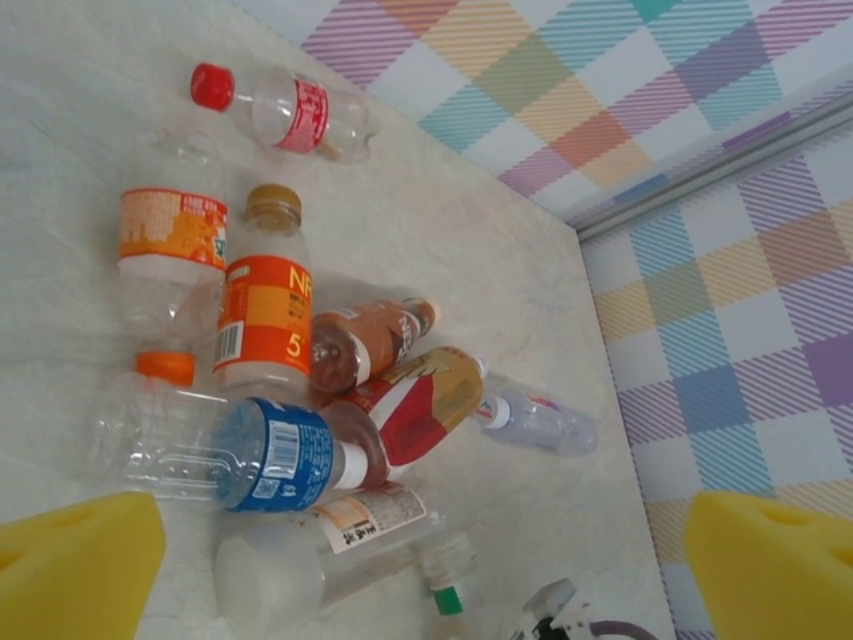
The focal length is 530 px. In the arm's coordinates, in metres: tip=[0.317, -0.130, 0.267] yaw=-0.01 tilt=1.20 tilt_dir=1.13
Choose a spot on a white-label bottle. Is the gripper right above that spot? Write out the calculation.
White-label bottle: at (353, 527)
Where the gripper would land: (23, 600)
Gap right in the image ≈ 0.145 m
Gap up in the image ≈ 0.043 m
Image right, in the arm's axes = (cos(yaw), sin(yaw)) = (cos(-0.01), sin(-0.01)) = (1.000, -0.010)
Image up, in the arm's axes = (-sin(yaw), cos(yaw)) = (0.010, 1.000)
Move = gap right × image right + gap up × image up = 0.145 × (1.000, -0.010) + 0.043 × (0.010, 1.000) = (0.145, 0.042) m
Goal = tip + move = (0.317, -0.130) + (0.145, 0.042) = (0.462, -0.088) m
Distance to move = √(0.145² + 0.042²) = 0.151 m
Lined up (within 0.02 m)? 0.151 ≥ 0.02, so no
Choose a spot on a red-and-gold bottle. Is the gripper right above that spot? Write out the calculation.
Red-and-gold bottle: at (429, 398)
Where the gripper would land: (23, 600)
Gap right in the image ≈ 0.196 m
Gap up in the image ≈ 0.139 m
Image right, in the arm's axes = (cos(yaw), sin(yaw)) = (cos(-0.01), sin(-0.01)) = (1.000, -0.010)
Image up, in the arm's axes = (-sin(yaw), cos(yaw)) = (0.010, 1.000)
Move = gap right × image right + gap up × image up = 0.196 × (1.000, -0.010) + 0.139 × (0.010, 1.000) = (0.197, 0.137) m
Goal = tip + move = (0.317, -0.130) + (0.197, 0.137) = (0.514, 0.007) m
Distance to move = √(0.197² + 0.137²) = 0.240 m
Lined up (within 0.02 m)? 0.240 ≥ 0.02, so no
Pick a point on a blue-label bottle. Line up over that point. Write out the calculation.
Blue-label bottle: at (260, 455)
Where the gripper would land: (23, 600)
Gap right in the image ≈ 0.071 m
Gap up in the image ≈ 0.069 m
Image right, in the arm's axes = (cos(yaw), sin(yaw)) = (cos(-0.01), sin(-0.01)) = (1.000, -0.010)
Image up, in the arm's axes = (-sin(yaw), cos(yaw)) = (0.010, 1.000)
Move = gap right × image right + gap up × image up = 0.071 × (1.000, -0.010) + 0.069 × (0.010, 1.000) = (0.072, 0.068) m
Goal = tip + move = (0.317, -0.130) + (0.072, 0.068) = (0.389, -0.062) m
Distance to move = √(0.072² + 0.068²) = 0.099 m
Already lined up (within 0.02 m)? 0.099 ≥ 0.02, so no
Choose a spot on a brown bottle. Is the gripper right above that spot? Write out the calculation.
Brown bottle: at (367, 340)
Where the gripper would land: (23, 600)
Gap right in the image ≈ 0.133 m
Gap up in the image ≈ 0.161 m
Image right, in the arm's axes = (cos(yaw), sin(yaw)) = (cos(-0.01), sin(-0.01)) = (1.000, -0.010)
Image up, in the arm's axes = (-sin(yaw), cos(yaw)) = (0.010, 1.000)
Move = gap right × image right + gap up × image up = 0.133 × (1.000, -0.010) + 0.161 × (0.010, 1.000) = (0.135, 0.160) m
Goal = tip + move = (0.317, -0.130) + (0.135, 0.160) = (0.452, 0.030) m
Distance to move = √(0.135² + 0.160²) = 0.209 m
Lined up (within 0.02 m)? 0.209 ≥ 0.02, so no
